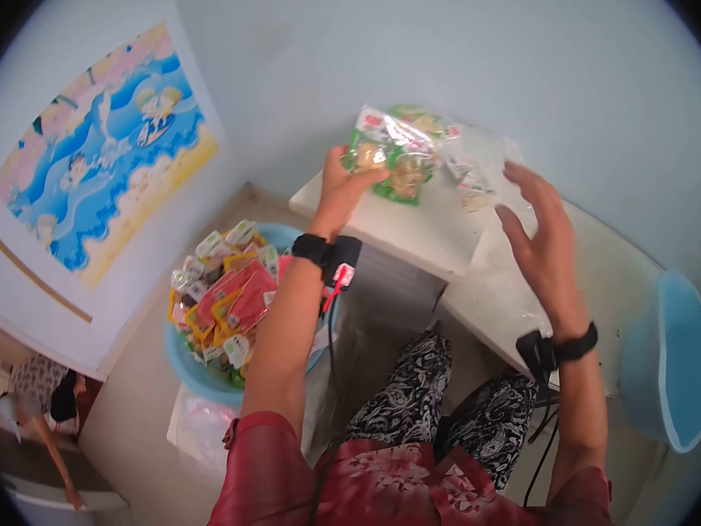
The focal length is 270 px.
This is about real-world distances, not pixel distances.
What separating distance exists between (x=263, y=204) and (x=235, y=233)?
3.988 ft

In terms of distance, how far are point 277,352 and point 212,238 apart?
49.3 cm

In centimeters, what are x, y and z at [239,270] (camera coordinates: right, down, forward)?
(-25.5, 1.5, 58.4)

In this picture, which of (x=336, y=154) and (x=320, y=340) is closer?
(x=336, y=154)

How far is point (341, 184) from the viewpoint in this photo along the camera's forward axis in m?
0.378

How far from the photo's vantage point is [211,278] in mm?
612

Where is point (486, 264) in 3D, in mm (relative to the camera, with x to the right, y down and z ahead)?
(256, 1, 466)

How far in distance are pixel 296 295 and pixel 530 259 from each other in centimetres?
26.3

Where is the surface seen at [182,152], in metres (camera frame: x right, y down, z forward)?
(-0.877, -0.583, 1.129)

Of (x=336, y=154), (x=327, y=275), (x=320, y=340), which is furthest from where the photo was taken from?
(x=320, y=340)

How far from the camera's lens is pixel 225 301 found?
0.540 m

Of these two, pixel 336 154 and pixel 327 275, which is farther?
pixel 336 154

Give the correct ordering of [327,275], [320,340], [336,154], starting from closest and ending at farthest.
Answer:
[327,275] → [336,154] → [320,340]

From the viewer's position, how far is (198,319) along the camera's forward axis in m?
0.561

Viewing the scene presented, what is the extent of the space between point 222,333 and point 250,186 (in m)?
1.308

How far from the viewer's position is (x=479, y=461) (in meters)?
0.395

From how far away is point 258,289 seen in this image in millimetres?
558

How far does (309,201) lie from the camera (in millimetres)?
473

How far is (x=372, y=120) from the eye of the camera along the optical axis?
36.9cm

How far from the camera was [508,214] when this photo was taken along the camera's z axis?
26.1cm

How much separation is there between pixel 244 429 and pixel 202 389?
44.0 cm

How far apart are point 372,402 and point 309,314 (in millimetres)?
339
